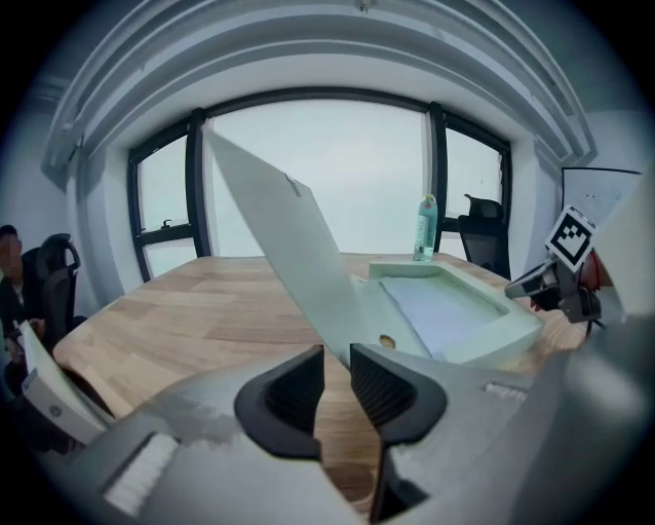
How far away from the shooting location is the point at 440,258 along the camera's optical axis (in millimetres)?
634

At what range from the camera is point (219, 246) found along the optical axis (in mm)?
1026

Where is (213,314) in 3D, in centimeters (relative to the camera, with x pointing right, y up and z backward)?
(-23.1, -10.5, -26.2)

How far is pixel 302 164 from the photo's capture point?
87.4 cm

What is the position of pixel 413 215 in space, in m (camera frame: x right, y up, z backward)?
(0.594, 0.331, -0.968)

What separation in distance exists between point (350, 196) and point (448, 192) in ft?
2.353

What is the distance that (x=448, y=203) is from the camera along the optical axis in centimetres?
90.6

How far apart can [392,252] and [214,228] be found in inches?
51.56

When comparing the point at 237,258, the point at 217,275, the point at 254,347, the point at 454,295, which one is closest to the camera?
the point at 254,347

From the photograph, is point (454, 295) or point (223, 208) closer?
point (454, 295)

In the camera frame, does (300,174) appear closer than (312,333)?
No

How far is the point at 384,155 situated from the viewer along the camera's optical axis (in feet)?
2.791

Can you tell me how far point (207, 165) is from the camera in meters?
0.839

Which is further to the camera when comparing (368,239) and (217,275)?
(368,239)

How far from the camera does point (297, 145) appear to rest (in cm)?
83.4

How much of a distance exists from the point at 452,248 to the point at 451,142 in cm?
79.6

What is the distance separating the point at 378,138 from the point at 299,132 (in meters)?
0.507

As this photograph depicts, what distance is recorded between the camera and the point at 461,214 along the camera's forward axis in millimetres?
922

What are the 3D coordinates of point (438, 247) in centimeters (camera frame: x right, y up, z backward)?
(78.0, 11.1, -94.1)

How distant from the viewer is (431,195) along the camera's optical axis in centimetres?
48.3

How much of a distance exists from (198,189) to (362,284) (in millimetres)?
1212

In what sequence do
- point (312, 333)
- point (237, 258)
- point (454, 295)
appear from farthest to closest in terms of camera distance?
1. point (237, 258)
2. point (454, 295)
3. point (312, 333)

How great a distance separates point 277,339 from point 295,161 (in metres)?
1.004
